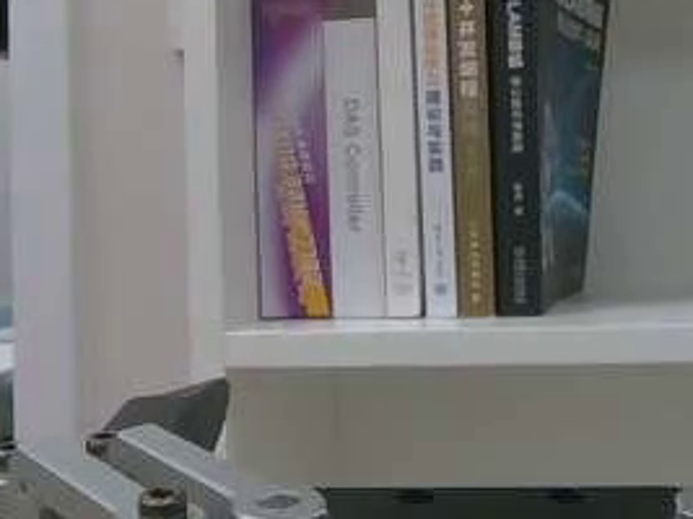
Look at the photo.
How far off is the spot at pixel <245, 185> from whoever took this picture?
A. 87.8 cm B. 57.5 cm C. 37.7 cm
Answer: B. 57.5 cm
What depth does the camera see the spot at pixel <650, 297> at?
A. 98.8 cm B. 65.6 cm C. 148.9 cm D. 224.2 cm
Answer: B. 65.6 cm
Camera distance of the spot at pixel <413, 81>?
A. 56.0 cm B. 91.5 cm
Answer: A. 56.0 cm
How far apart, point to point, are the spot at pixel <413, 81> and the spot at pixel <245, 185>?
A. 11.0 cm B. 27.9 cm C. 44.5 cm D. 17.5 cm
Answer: A. 11.0 cm
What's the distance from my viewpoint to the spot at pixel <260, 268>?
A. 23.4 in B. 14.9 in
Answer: A. 23.4 in
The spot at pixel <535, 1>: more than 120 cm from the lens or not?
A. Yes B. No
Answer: B. No
